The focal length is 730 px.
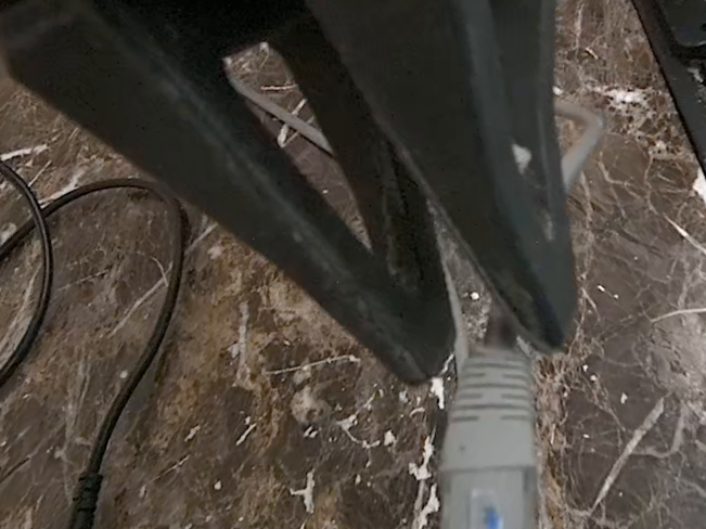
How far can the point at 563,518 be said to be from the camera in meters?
0.25

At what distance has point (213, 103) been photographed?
0.10m

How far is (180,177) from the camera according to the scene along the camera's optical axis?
0.10 metres

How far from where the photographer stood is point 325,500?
0.978 feet

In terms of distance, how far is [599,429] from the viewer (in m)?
0.26

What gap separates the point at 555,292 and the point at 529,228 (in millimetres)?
13

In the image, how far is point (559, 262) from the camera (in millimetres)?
111

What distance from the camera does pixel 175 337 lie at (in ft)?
1.25

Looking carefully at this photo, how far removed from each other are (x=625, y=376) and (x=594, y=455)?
0.03m

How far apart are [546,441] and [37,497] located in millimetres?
229

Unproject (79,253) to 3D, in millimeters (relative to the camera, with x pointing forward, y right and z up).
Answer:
(447, -148, 9)

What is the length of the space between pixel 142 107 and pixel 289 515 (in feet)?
0.76

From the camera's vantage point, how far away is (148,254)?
422mm

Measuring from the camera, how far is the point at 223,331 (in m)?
0.37

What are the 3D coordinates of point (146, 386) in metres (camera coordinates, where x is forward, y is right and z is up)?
(0.371, -0.091, -0.051)

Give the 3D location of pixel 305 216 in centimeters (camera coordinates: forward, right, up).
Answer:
(10.8, -0.6, 0.7)

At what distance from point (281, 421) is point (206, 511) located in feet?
0.14

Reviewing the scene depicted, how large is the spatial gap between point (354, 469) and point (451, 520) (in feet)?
0.68
